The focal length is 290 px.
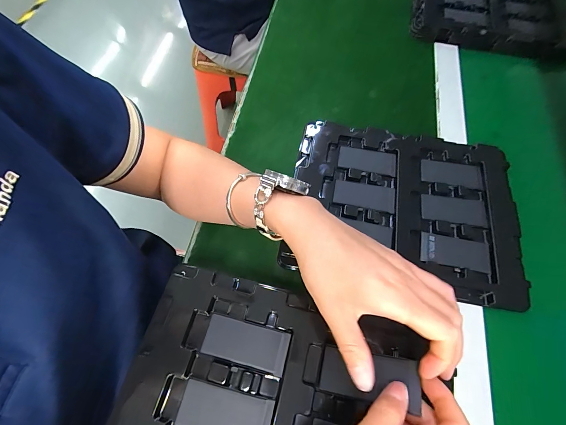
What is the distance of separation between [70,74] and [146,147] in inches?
3.71

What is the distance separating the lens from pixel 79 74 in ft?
0.815

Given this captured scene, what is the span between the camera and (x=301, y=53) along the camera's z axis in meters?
0.483

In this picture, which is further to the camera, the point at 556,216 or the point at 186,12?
the point at 186,12

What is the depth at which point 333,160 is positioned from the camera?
39.3 cm

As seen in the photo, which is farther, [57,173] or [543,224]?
[543,224]

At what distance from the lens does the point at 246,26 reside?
0.740m

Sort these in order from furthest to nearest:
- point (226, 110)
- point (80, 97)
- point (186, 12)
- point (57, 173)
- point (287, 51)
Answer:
point (226, 110)
point (186, 12)
point (287, 51)
point (80, 97)
point (57, 173)

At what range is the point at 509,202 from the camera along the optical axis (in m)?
0.364

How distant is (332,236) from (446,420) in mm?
141

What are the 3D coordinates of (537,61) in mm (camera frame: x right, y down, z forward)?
(428, -253, 487)

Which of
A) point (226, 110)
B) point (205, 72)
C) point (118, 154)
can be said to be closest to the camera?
point (118, 154)

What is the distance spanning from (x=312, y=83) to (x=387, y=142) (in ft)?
0.535

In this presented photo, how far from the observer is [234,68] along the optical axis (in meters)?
0.849

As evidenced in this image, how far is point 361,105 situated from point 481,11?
0.319 metres

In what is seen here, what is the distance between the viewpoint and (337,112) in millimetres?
440

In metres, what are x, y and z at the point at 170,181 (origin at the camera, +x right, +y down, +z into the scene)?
(-0.125, -0.034, 0.321)

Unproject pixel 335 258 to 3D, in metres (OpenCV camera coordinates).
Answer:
(0.039, 0.034, 0.214)

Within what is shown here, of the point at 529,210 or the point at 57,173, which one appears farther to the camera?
the point at 529,210

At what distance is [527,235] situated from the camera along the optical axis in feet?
1.706

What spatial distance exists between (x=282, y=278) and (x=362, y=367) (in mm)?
147

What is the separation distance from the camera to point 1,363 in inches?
6.54

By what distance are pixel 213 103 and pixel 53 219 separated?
90.8 centimetres
